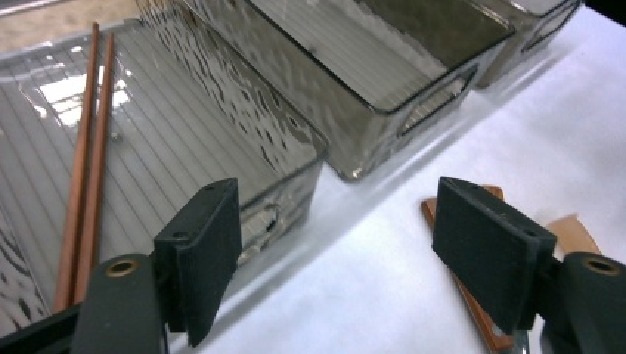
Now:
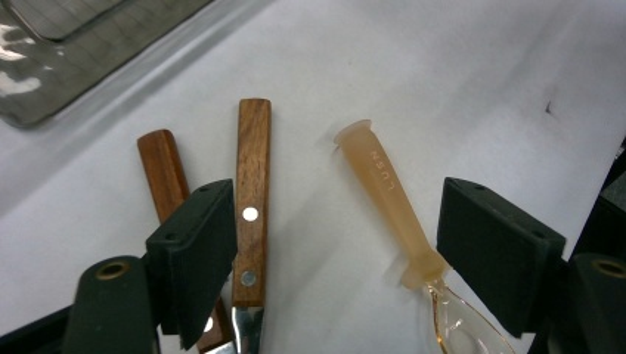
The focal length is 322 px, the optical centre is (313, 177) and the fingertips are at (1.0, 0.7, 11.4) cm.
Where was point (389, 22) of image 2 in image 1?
[562, 145]
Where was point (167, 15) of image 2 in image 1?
[427, 121]
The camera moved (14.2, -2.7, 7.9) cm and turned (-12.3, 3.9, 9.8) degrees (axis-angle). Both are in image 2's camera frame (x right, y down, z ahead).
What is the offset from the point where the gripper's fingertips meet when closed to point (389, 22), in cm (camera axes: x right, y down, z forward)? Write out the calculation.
In image 1: (562, 145)
Lens distortion: small
Corrected for the turn = (562, 145) rotated by (12.3, -3.9, -9.8) degrees = (527, 35)
Shift in x = 527 − 389 = 138 px
Pixels from centre = 527 − 313 = 214 px
Depth = (focal length × move right − pixels from centre × move ahead) ÷ shift = (322 × 14.2 − 214 × 7.9) ÷ 138 = (4572.4 − 1690.6) ÷ 138 = 2881.8 ÷ 138 = 20.9 cm
Right of the camera = (x − centre x) × depth ÷ focal length = (389 − 313) × 20.9 ÷ 322 = 4.9 cm
Down from the camera = (y − centre y) × depth ÷ focal length = (22 − 177) × 20.9 ÷ 322 = -10.1 cm
From the fingertips = (right, down, depth) − fingertips = (4.9, -10.1, 20.9) − (1.0, 0.7, 11.4) = (3.9, -10.8, 9.5) cm
Would the fingertips close on that exact spot? no
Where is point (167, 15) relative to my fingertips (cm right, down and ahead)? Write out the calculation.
In image 1: (427, 121)
Lens distortion: small
Corrected for the turn = (427, 121) rotated by (12.3, -3.9, -9.8) degrees = (392, 30)
Shift in x = 392 − 167 = 225 px
Pixels from centre = 392 − 313 = 79 px
Depth = (focal length × move right − pixels from centre × move ahead) ÷ shift = (322 × 14.2 − 79 × 7.9) ÷ 225 = (4572.4 − 624.1) ÷ 225 = 3948.3 ÷ 225 = 17.5 cm
Right of the camera = (x − centre x) × depth ÷ focal length = (167 − 313) × 17.5 ÷ 322 = -7.9 cm
Down from the camera = (y − centre y) × depth ÷ focal length = (15 − 177) × 17.5 ÷ 322 = -8.8 cm
From the fingertips = (right, down, depth) − fingertips = (-7.9, -8.8, 17.5) − (1.0, 0.7, 11.4) = (-8.9, -9.5, 6.1) cm
Would the fingertips close on that exact spot? no
